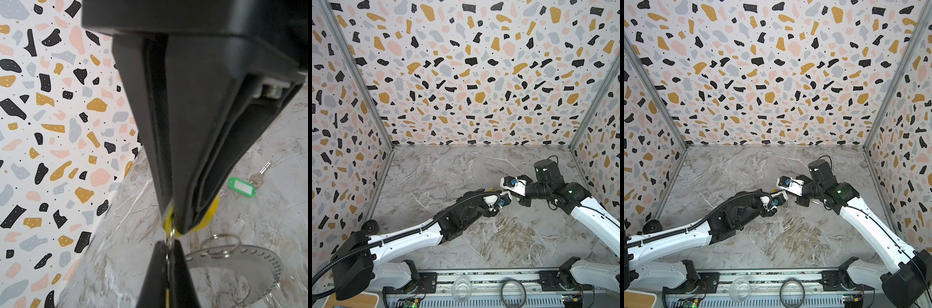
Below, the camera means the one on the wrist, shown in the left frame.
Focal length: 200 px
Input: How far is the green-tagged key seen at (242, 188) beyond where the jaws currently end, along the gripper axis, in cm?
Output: Counting only the direction the gripper points, the green-tagged key seen at (242, 188) is ahead of the jaw tips by 21 cm.
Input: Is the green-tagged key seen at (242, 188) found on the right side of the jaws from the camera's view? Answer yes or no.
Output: yes
